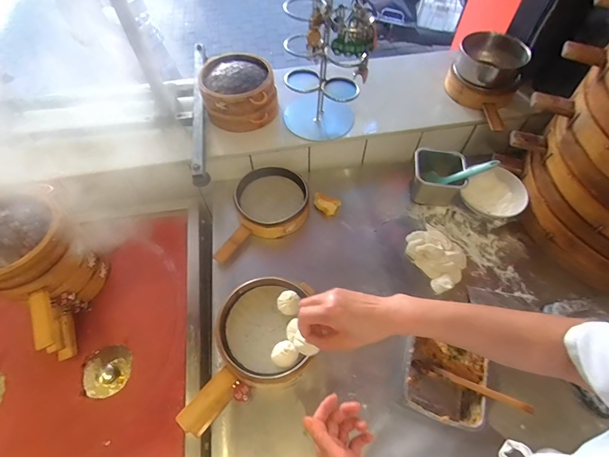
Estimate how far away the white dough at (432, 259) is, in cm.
77.0
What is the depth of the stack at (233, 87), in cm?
86.3
